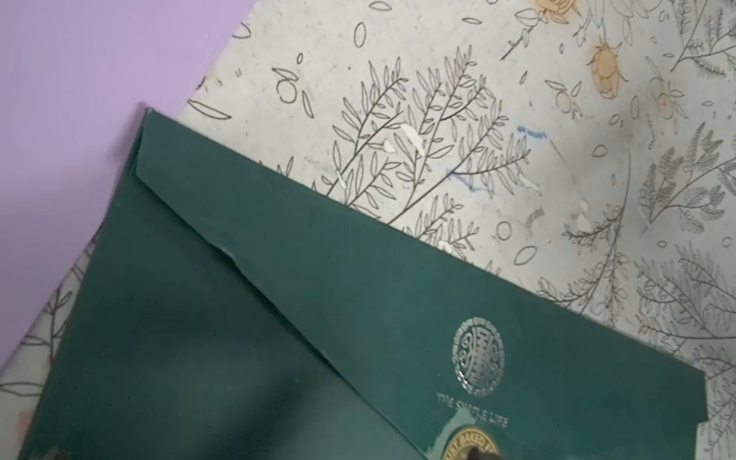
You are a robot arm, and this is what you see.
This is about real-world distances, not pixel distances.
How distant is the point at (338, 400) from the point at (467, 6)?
120mm

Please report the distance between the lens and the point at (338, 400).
127mm

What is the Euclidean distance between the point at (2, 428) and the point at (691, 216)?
253mm

